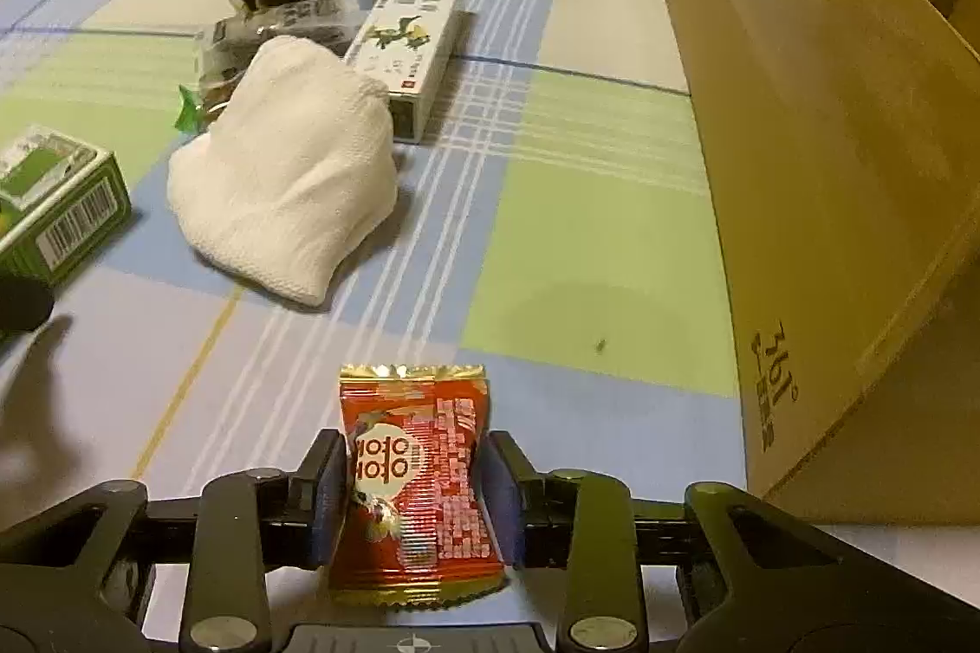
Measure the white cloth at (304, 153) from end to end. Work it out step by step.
True span ≈ 8.1 cm
Edge pixels: (219, 265), (364, 75)
Apparent span = sqrt((364 - 219)^2 + (265 - 75)^2) = 239 px
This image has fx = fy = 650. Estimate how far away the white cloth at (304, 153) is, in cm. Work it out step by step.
Distance = focal length * true span / apparent span = 650 * 8.1 / 239 = 22.0 cm
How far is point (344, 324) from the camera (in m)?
0.207
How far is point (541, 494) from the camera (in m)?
0.100
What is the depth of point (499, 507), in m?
0.112
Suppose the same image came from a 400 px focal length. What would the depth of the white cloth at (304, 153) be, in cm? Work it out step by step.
Distance = focal length * true span / apparent span = 400 * 8.1 / 239 = 13.6 cm
